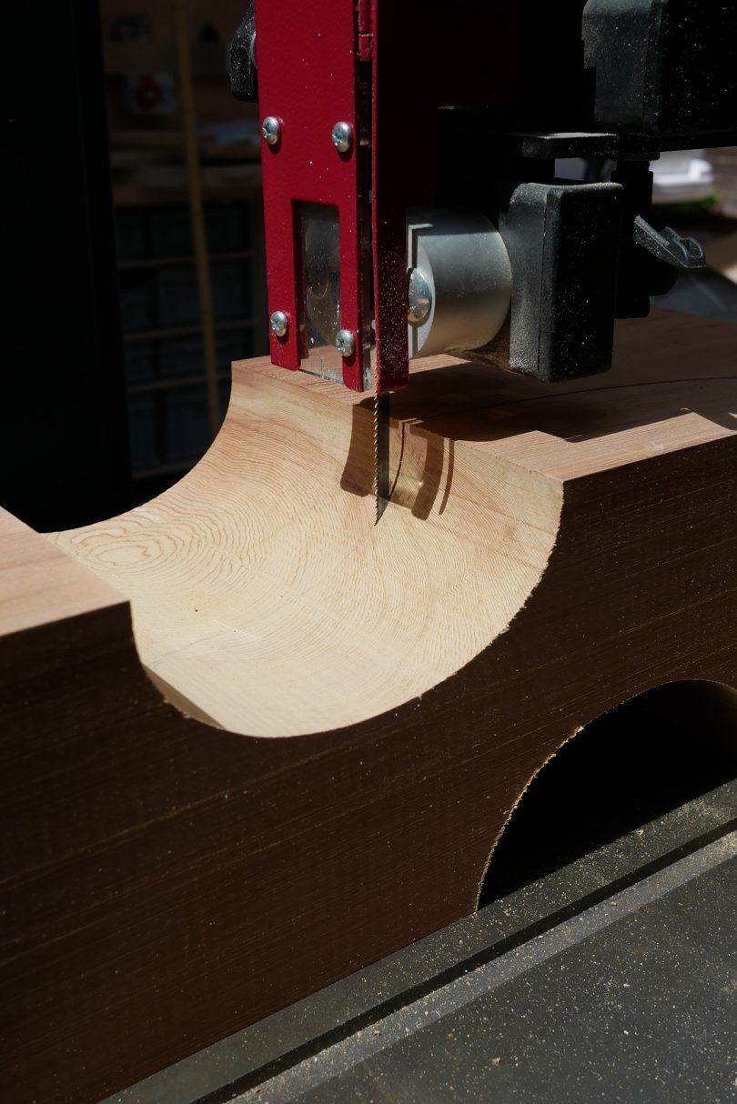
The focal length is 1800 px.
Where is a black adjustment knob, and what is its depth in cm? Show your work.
Location: (669, 245)
Edge pixels: (633, 227), (705, 264)
Size in the image = √((705 - 633)² + (264 - 227)²) = 81 px
Physical size ≈ 3.6 cm
Depth = focal length · physical size / size in the image = 1800 · 3.6 / 81 = 80.0 cm
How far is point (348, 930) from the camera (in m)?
0.78
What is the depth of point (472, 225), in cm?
78.9
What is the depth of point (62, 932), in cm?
69.0
